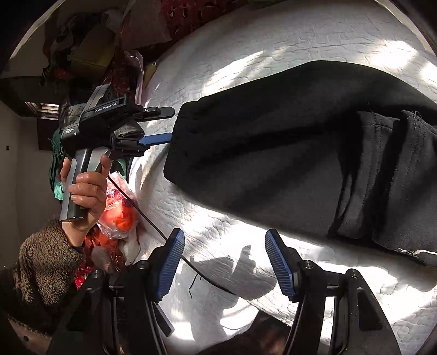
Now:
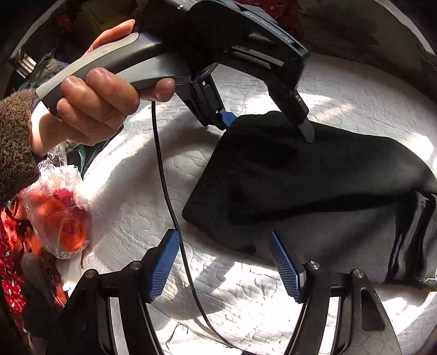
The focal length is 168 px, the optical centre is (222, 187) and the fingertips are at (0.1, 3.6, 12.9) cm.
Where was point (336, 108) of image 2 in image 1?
[268, 58]
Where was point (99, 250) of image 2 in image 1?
[146, 226]
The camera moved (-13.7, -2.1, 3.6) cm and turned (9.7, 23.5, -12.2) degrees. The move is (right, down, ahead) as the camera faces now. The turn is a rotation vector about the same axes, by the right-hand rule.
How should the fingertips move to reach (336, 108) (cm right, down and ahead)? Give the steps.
Match in image 1: (268, 58)
Lens distortion: too large to triangulate
Depth by eye ≈ 16.5 cm
Right of the camera ≈ 15.0 cm
Down from the camera ≈ -10.4 cm
From the fingertips = (right, down, depth) - fingertips = (15.0, -10.4, 16.5) - (0.1, 3.6, 12.9) = (14.9, -14.0, 3.6) cm
Between the fingers? no
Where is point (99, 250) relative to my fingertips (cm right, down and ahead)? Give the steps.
Match in image 1: (146, 226)
Lens distortion: too large to triangulate
Depth by eye ≈ 20.4 cm
Right of the camera ≈ -20.1 cm
Down from the camera ≈ 10.2 cm
From the fingertips = (right, down, depth) - fingertips = (-20.1, 10.2, 20.4) - (0.1, 3.6, 12.9) = (-20.2, 6.6, 7.5) cm
Between the fingers? no
